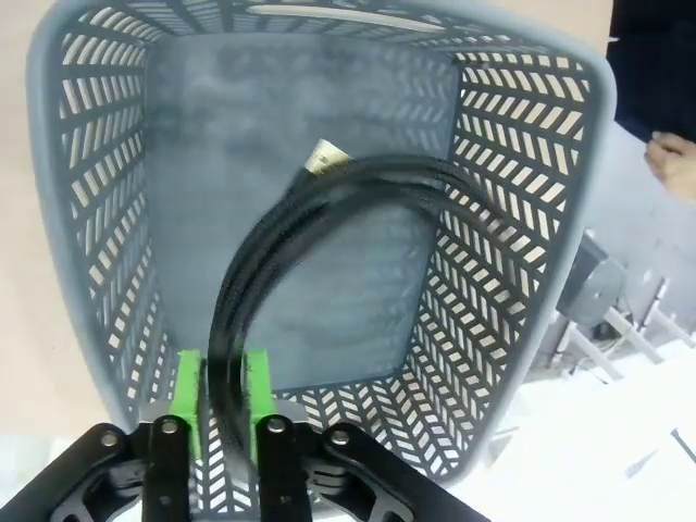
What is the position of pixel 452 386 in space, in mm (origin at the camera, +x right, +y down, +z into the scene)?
(80, 90, 284)

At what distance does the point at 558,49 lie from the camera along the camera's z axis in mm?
129

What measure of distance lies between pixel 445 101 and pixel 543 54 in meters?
0.100

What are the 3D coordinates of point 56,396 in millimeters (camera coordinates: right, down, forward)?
(-271, 118, 281)

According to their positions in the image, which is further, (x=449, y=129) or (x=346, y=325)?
(x=346, y=325)

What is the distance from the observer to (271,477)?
7.7 centimetres

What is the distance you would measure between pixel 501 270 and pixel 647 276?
7.454 feet

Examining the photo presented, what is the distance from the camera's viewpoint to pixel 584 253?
115.9 cm

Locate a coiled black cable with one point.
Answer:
(326, 219)

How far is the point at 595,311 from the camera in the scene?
1.224 metres

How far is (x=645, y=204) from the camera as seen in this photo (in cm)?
150.9

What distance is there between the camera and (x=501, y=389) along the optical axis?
0.748 ft

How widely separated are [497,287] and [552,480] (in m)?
0.734

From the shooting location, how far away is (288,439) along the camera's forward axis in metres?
0.090

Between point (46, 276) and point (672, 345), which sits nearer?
point (46, 276)

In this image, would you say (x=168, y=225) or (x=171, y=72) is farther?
(x=168, y=225)

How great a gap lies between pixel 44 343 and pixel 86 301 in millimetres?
198

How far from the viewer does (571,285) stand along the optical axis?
119.1 centimetres
